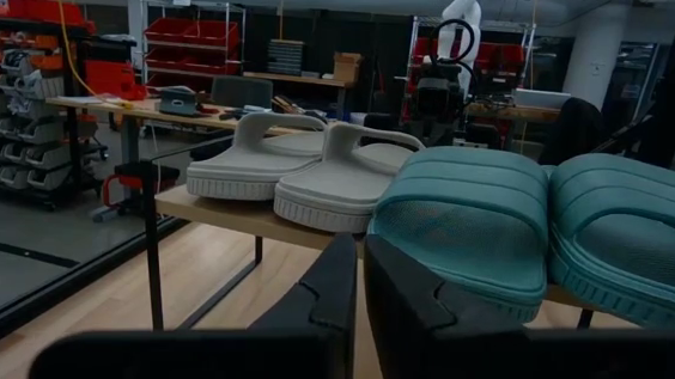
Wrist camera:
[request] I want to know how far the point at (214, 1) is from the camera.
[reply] 4.62m.
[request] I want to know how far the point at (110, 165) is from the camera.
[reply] 3.21m.
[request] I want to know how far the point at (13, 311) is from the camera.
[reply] 0.35m.
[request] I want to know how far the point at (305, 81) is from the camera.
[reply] 4.24m.
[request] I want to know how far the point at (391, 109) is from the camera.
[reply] 4.25m.
